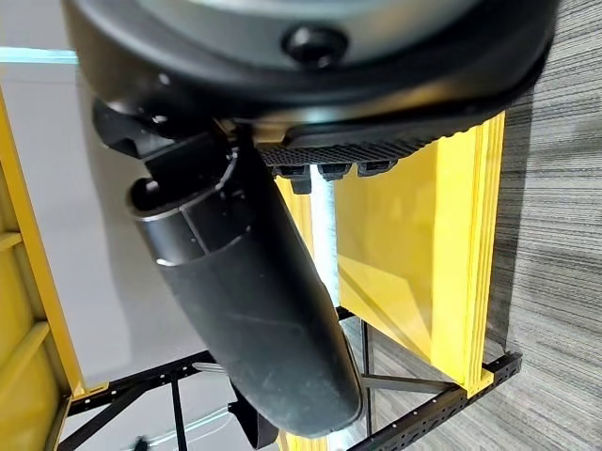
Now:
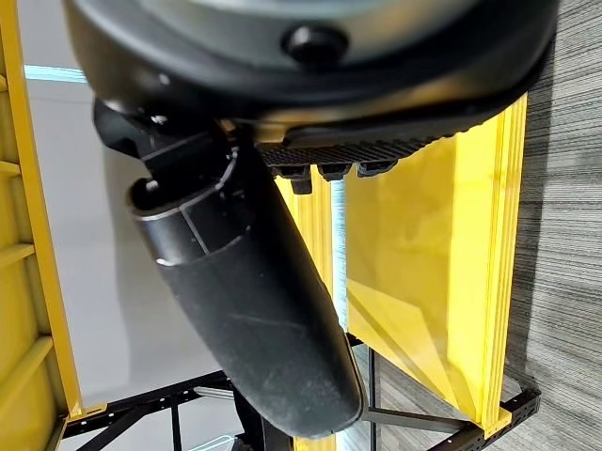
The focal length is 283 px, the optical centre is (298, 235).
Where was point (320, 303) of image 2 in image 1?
on the gripper
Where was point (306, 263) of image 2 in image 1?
on the gripper
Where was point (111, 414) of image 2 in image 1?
[113, 392]
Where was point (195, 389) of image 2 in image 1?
[193, 365]
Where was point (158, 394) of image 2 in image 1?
[158, 371]
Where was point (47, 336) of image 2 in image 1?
[43, 321]
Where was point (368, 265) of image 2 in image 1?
[357, 240]
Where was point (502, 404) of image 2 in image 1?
[485, 366]
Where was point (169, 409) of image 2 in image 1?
[169, 384]
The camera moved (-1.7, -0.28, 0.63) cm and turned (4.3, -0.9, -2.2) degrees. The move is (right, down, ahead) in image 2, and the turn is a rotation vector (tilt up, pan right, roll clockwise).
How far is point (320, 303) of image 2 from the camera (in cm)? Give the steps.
Same point in image 1: it moves with the camera, so can't triangulate
Estimated depth ≈ 8.6 cm
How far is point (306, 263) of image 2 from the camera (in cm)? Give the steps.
Same point in image 1: it moves with the camera, so can't triangulate
Estimated depth ≈ 8.2 cm
